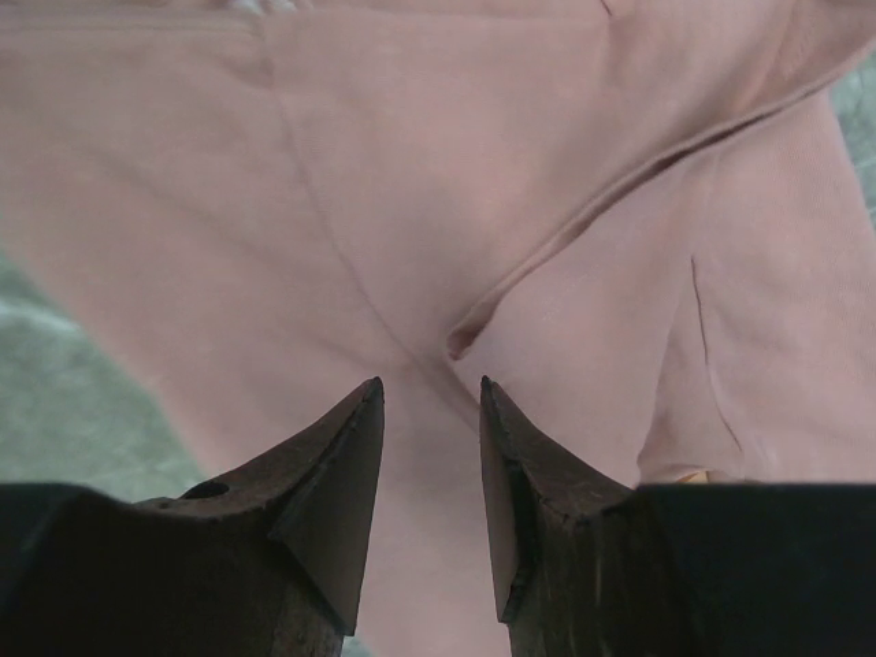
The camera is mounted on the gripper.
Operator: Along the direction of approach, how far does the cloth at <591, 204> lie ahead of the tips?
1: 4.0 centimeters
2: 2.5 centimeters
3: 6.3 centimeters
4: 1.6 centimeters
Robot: 3
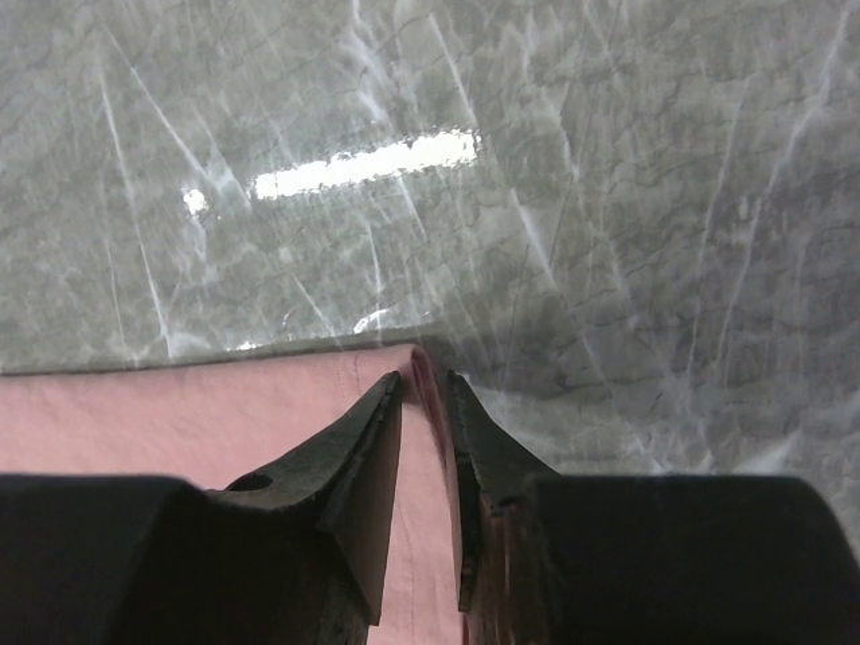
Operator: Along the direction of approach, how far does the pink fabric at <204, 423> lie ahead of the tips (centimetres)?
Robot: 1.8 centimeters
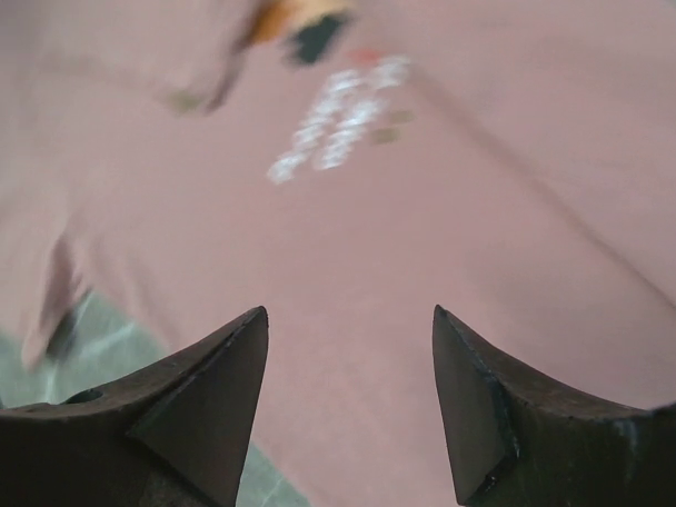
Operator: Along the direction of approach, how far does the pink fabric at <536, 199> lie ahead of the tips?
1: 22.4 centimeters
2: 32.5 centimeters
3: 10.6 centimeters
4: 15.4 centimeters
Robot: 3
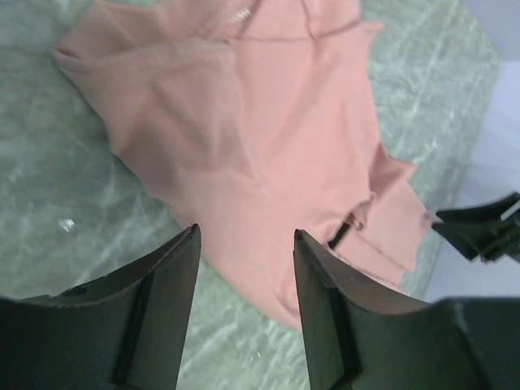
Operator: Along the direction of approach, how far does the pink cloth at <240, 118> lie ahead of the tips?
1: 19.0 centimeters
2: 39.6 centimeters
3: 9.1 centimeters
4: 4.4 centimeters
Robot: 3
